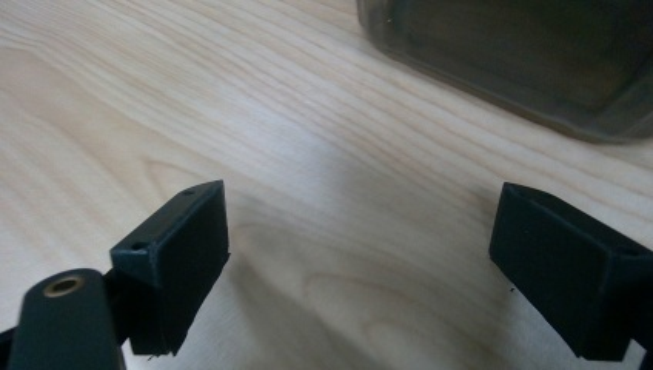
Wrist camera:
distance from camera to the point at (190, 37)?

0.160 meters

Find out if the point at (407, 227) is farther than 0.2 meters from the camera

no

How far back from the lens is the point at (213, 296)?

0.101 meters

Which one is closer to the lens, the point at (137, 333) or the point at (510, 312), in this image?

the point at (137, 333)

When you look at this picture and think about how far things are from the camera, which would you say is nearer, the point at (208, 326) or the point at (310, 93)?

the point at (208, 326)

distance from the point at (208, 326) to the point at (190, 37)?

0.132 meters

